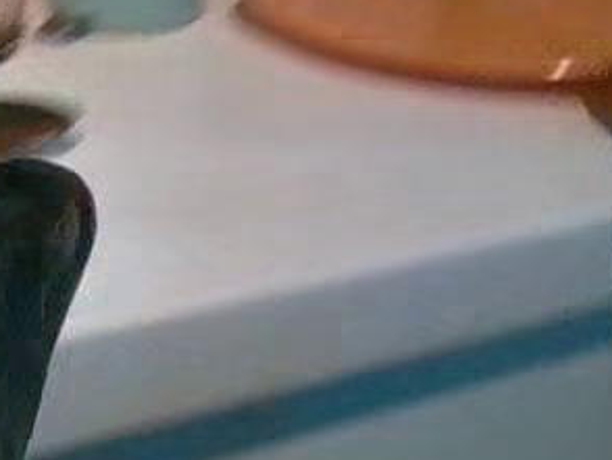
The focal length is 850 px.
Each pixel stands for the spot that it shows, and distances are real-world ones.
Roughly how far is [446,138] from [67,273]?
0.746 ft

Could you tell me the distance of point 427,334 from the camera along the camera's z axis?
10.23 inches

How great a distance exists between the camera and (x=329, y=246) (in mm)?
245

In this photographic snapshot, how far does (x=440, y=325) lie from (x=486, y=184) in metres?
0.05

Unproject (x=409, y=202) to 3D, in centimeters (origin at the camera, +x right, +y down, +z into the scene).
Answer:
(3.2, -0.8, 26.7)

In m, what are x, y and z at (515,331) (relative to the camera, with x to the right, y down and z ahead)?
(0.070, 0.034, 0.294)

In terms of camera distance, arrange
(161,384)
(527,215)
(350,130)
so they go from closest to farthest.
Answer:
(161,384) → (527,215) → (350,130)

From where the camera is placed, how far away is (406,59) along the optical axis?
13.55 inches

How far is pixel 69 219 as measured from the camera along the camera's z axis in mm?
92

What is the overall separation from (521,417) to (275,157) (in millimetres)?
135

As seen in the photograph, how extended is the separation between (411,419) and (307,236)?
0.293 ft

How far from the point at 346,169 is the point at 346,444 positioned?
0.303 ft

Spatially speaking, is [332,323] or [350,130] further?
[350,130]

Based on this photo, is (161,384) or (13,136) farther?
(13,136)

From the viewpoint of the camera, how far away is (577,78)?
33.6cm

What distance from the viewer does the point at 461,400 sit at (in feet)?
1.00

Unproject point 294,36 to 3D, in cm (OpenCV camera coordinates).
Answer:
(-0.5, -8.9, 38.9)

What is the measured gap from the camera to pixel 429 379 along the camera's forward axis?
0.29 meters

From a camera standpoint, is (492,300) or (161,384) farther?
(492,300)

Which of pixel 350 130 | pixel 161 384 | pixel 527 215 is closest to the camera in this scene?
pixel 161 384

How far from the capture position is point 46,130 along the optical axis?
28.5 cm

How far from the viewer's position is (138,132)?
0.985 ft

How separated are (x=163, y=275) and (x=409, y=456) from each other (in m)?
0.13
